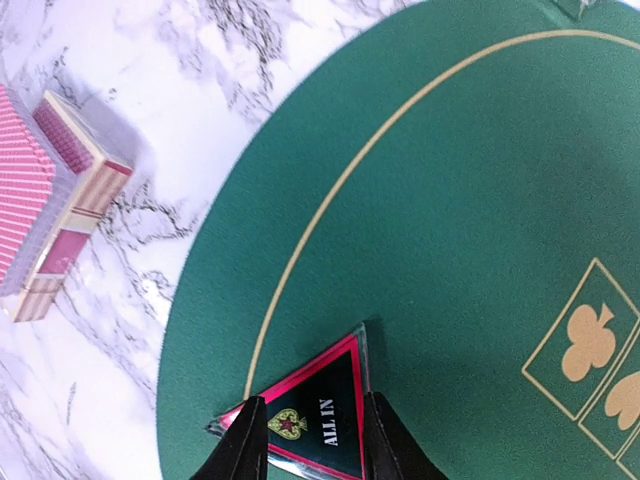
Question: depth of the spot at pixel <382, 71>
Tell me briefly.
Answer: About 12.2 centimeters from the camera.

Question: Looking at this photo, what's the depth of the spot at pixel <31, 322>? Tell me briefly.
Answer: Roughly 13.1 centimeters from the viewpoint.

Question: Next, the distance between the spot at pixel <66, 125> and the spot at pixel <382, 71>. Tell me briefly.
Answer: My estimate is 13.2 centimeters.

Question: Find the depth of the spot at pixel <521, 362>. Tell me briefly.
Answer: I'd estimate 10.7 centimeters.

